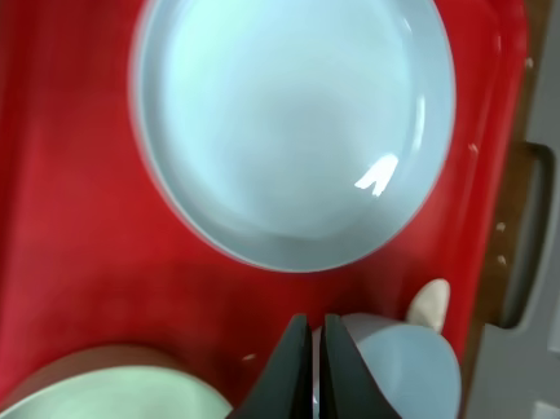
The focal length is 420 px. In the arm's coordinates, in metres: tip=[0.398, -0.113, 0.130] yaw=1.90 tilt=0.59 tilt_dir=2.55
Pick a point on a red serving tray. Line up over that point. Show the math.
Red serving tray: pixel (84, 270)
Going straight down, the gripper lands at: (199, 231)
Error right in the picture ≈ -0.050 m
Error up in the picture ≈ -0.017 m
Picture right, in the arm's axes = (cos(yaw), sin(yaw)) = (cos(1.90), sin(1.90)) = (-0.323, 0.946)
Picture up, in the arm's axes = (-sin(yaw), cos(yaw)) = (-0.946, -0.323)
Move = error right × picture right + error up × picture up = -0.050 × (-0.323, 0.946) + (-0.017) × (-0.946, -0.323) = (0.032, -0.042) m
Goal = tip + move = (0.398, -0.113) + (0.032, -0.042) = (0.430, -0.155) m
Distance to move = √(0.032² + (-0.042)²) = 0.053 m
Lined up before moving (within 0.02 m)? 0.053 ≥ 0.02, so no
